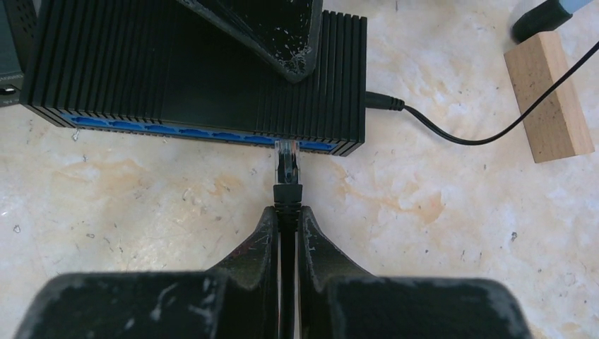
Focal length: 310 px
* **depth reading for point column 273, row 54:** 0.121 metres.
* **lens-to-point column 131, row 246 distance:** 0.138 metres.
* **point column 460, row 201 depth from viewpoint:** 0.176 metres.
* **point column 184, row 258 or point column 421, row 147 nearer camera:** Point column 184, row 258.
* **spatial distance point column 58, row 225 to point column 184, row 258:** 0.056 metres.
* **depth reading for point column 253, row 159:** 0.156 metres.
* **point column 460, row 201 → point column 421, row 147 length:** 0.039 metres.
